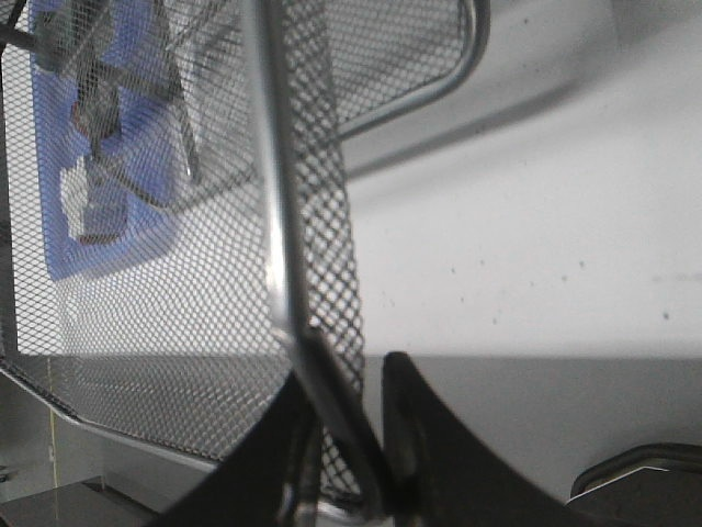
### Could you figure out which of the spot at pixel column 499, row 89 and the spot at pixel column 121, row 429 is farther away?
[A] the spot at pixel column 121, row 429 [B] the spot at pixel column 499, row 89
A

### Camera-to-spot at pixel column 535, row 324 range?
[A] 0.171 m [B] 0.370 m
A

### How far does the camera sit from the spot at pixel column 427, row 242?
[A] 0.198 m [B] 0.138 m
A

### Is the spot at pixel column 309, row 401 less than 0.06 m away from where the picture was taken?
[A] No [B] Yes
A

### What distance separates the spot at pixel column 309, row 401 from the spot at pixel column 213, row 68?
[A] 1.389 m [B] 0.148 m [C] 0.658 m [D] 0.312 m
B

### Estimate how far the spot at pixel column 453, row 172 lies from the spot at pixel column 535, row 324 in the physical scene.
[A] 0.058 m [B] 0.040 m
A

